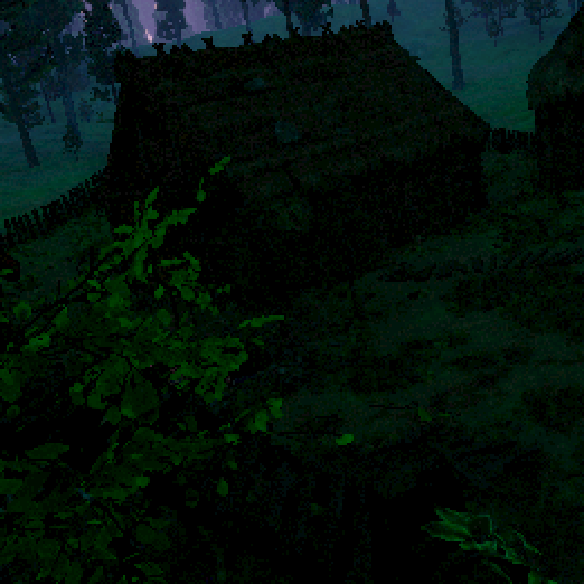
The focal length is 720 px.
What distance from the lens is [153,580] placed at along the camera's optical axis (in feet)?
9.64

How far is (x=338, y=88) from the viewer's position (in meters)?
26.2

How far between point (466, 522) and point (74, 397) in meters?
2.72

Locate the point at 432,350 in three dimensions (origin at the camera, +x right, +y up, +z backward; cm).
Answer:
(284, -118, -1412)

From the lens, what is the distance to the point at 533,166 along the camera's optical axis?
30112 mm

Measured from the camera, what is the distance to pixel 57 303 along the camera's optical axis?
389 cm

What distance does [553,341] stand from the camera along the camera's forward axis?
41.3 feet

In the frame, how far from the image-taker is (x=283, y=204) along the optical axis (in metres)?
22.4

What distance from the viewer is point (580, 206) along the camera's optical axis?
2285 centimetres

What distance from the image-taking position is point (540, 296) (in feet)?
51.0

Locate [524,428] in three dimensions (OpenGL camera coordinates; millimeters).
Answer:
(3257, -1913, -9755)

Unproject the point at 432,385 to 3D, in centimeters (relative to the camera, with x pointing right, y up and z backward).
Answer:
(244, -163, -1211)

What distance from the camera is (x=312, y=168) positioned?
22.8 meters
